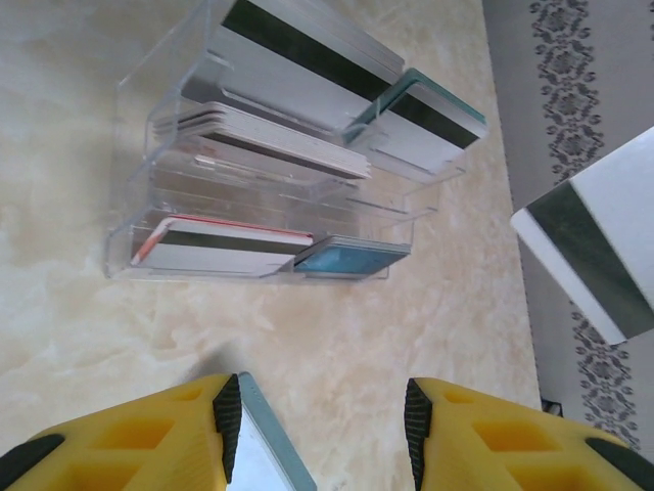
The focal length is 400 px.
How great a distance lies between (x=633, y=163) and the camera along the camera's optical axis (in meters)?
0.102

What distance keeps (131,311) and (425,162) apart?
0.657 feet

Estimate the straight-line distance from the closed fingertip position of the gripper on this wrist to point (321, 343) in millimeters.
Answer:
216

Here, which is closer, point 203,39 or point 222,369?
point 203,39

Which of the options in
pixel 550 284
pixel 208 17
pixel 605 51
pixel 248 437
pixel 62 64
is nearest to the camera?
pixel 208 17

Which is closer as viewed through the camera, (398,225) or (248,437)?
(248,437)

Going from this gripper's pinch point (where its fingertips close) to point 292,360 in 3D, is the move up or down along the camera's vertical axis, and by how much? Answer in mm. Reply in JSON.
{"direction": "down", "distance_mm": 45}

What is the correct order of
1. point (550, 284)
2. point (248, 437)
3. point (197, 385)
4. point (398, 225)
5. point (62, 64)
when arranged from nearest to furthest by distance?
point (197, 385) → point (62, 64) → point (248, 437) → point (398, 225) → point (550, 284)

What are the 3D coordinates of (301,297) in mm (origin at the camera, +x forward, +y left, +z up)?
(296, 13, -35)

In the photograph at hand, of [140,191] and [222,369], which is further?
[222,369]

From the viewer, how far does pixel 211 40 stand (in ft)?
0.472

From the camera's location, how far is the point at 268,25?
0.477ft

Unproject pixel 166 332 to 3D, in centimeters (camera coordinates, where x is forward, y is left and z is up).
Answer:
(22.4, 8.6, -4.7)

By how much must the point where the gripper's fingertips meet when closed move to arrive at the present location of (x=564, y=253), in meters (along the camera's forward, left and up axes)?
(0.028, -0.074, 0.033)

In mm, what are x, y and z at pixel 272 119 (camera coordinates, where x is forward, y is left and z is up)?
(187, 22, 60)

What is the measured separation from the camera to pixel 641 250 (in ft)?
0.390

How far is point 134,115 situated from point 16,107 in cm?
5.3

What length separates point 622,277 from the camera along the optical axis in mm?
128

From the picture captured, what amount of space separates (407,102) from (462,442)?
18.4 cm

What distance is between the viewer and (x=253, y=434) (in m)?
0.239

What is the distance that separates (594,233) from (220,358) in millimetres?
205

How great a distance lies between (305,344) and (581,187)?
0.731 feet

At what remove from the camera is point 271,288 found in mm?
277

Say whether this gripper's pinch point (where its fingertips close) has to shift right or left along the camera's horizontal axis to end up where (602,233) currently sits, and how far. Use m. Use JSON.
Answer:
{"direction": "right", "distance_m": 0.081}

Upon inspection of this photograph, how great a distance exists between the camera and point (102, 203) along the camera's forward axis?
0.205 m

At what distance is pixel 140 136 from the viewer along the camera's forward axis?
8.68 inches

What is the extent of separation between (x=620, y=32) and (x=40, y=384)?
72.0cm
